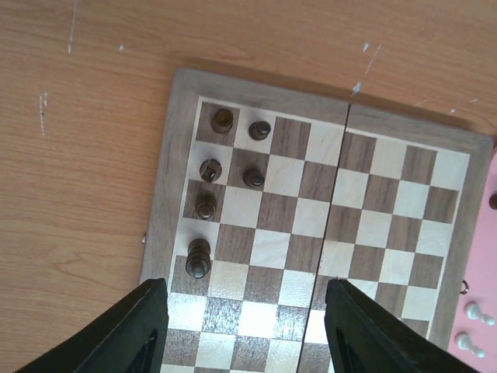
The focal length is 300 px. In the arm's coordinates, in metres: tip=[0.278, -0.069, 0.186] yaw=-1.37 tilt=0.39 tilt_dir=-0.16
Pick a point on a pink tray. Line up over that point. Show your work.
Pink tray: pixel (480, 276)
Where the gripper would land: (220, 219)
Offset right in the picture: about 0.263 m
Offset up in the picture: about -0.070 m
Picture right, in the arm's axes = (cos(yaw), sin(yaw)) = (cos(-1.37), sin(-1.37)) = (0.199, -0.980)
Picture up, in the arm's axes = (-sin(yaw), cos(yaw)) = (0.980, 0.199)
Move = offset right * picture right + offset up * picture up = 0.263 * (0.199, -0.980) + (-0.070) * (0.980, 0.199) = (-0.016, -0.272) m
New position = tip + move = (0.278, -0.069) + (-0.016, -0.272) = (0.262, -0.341) m
Length of the move = sqrt((-0.016)^2 + (-0.272)^2) = 0.272 m
Lined up before the move (within 0.02 m)? 0.272 >= 0.02, so no
